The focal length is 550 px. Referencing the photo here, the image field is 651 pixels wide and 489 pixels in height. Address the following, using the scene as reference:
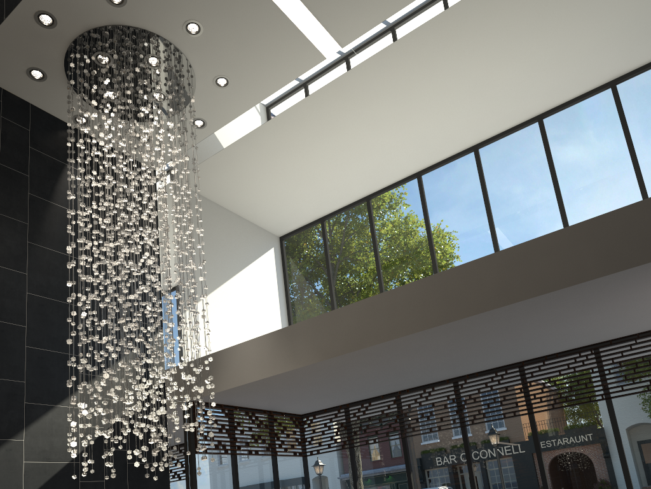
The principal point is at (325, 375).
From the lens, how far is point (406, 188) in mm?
8142

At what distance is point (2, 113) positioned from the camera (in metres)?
5.66

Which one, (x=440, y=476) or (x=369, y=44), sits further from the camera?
(x=440, y=476)

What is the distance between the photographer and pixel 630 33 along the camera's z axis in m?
5.99

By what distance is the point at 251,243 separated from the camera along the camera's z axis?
8.73 meters

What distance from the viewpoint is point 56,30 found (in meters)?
5.17

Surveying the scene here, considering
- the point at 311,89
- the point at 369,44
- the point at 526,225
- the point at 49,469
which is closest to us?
the point at 49,469

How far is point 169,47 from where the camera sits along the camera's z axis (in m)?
5.48

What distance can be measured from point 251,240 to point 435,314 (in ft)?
15.1

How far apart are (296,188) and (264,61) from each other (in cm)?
237

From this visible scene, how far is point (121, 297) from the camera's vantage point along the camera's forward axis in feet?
14.9

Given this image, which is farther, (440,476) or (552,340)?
(440,476)

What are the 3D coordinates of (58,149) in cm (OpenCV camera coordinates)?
(-299, -254, 614)

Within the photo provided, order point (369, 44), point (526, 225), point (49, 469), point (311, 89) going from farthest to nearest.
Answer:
point (526, 225) > point (311, 89) > point (369, 44) > point (49, 469)

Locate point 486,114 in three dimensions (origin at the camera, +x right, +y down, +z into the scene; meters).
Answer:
(2.06, -3.34, 7.00)

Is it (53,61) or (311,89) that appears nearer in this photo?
(53,61)

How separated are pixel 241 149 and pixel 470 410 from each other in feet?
14.8

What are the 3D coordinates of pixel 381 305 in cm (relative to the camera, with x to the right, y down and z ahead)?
(55, -69, 539)

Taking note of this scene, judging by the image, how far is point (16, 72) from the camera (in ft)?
18.3

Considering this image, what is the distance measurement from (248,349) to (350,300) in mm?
2607

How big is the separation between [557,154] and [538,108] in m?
0.65

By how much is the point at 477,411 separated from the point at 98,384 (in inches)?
182

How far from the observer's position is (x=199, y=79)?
5.92 m
